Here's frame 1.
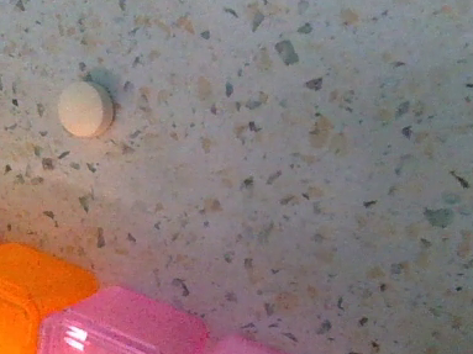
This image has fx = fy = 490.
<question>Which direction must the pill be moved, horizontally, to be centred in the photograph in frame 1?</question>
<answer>right</answer>
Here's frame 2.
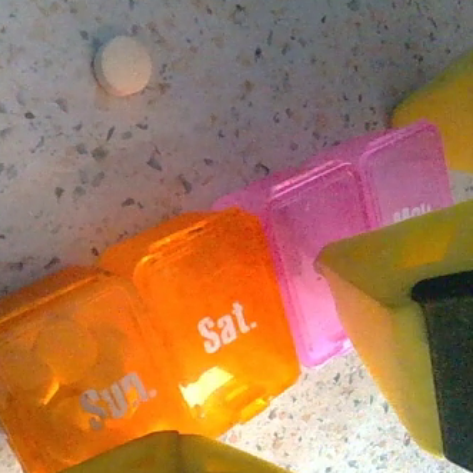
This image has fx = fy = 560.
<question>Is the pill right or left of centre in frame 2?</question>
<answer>left</answer>
